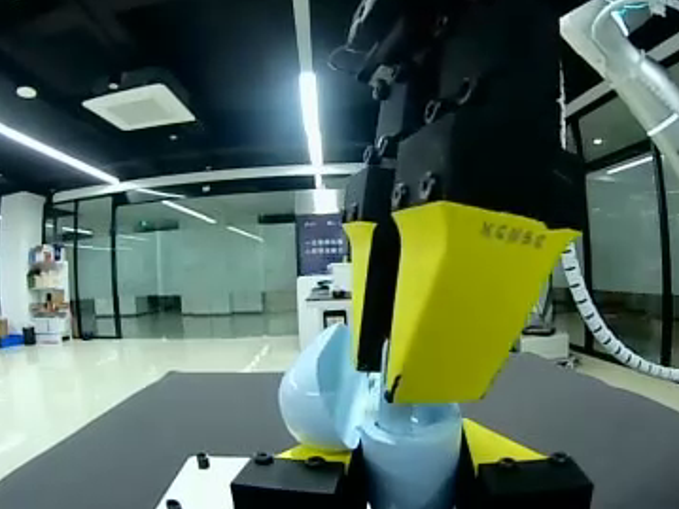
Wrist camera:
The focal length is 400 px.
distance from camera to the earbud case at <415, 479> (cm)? 8.5 centimeters or so.
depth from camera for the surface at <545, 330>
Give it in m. 2.485 meters.
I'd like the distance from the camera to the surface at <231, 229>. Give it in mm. I'd say 4946 millimeters.
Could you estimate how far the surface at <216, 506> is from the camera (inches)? 9.3 inches.
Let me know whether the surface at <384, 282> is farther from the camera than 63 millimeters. yes
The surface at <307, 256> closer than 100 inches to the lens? no
